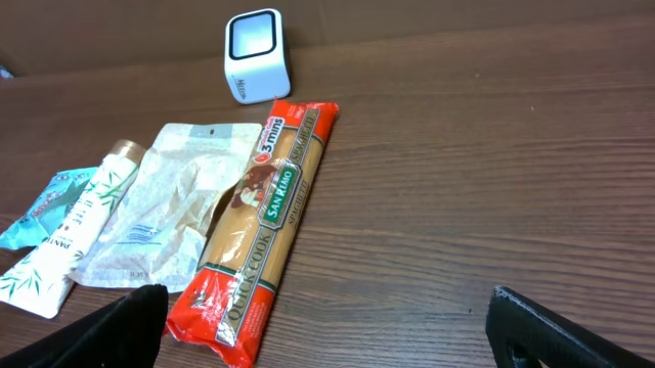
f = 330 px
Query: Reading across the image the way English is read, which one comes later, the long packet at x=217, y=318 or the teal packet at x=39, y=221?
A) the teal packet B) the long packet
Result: B
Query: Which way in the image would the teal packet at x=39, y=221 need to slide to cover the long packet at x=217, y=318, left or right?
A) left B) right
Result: B
